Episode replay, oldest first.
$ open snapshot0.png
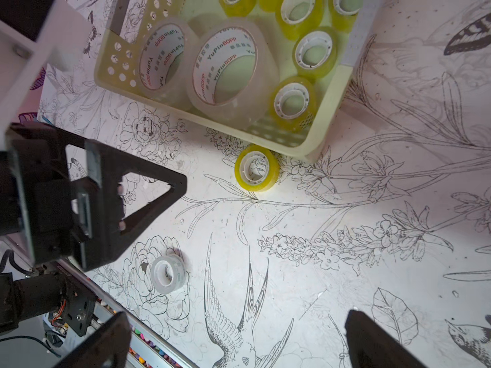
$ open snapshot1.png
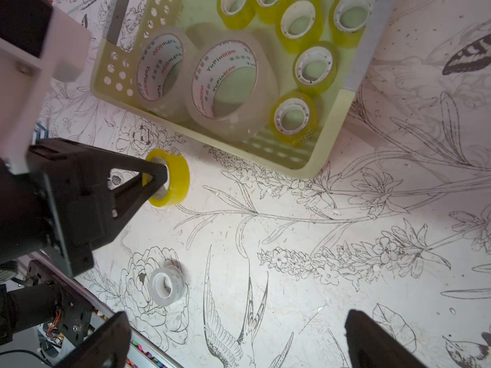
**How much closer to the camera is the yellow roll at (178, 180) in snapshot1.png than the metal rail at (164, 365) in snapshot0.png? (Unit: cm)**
10.6 cm

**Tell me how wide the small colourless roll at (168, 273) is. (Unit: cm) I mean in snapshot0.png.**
5.1 cm

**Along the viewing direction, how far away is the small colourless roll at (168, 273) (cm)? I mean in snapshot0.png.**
31.7 cm

